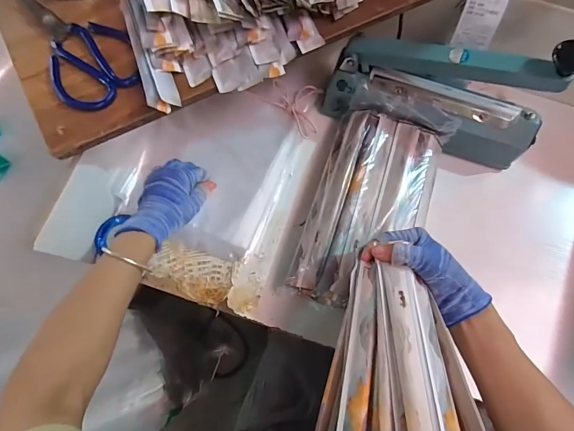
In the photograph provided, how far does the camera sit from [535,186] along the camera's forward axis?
49.0 centimetres

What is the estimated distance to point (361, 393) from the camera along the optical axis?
1.033ft

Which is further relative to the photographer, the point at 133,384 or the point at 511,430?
the point at 133,384

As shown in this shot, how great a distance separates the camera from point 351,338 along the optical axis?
342mm

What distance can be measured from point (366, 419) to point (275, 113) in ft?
1.396

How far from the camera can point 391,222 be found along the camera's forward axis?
0.454 metres

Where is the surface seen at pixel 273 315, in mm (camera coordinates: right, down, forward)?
(-18, 140, 474)

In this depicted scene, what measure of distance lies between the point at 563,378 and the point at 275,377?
0.414 metres

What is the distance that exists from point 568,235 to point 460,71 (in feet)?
0.944

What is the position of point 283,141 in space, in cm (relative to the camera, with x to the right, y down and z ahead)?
(-0.4, -11.2, 52.5)

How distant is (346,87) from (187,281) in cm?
36.0

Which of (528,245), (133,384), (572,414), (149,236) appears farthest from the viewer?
(133,384)

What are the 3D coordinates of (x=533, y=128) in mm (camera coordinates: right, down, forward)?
(347, -121, 459)

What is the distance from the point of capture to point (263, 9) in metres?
0.384

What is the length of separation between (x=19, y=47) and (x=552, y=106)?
755mm

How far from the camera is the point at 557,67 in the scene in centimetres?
37.1

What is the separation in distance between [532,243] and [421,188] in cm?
20.1

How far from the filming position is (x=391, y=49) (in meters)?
0.454

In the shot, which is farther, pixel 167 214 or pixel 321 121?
pixel 321 121

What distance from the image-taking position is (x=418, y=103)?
1.563ft

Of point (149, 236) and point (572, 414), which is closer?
point (572, 414)

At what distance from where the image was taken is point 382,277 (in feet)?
1.142

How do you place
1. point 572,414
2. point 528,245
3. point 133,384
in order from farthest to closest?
1. point 133,384
2. point 528,245
3. point 572,414
